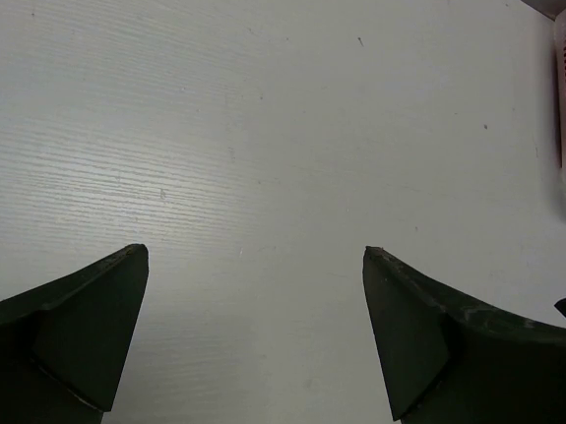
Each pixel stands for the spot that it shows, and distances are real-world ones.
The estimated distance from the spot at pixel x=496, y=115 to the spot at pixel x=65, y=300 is 21 in.
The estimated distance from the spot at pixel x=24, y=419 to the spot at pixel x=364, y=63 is 16 in.
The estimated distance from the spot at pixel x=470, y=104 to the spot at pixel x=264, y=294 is 14 in.
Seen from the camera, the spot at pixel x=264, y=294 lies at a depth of 12 in.
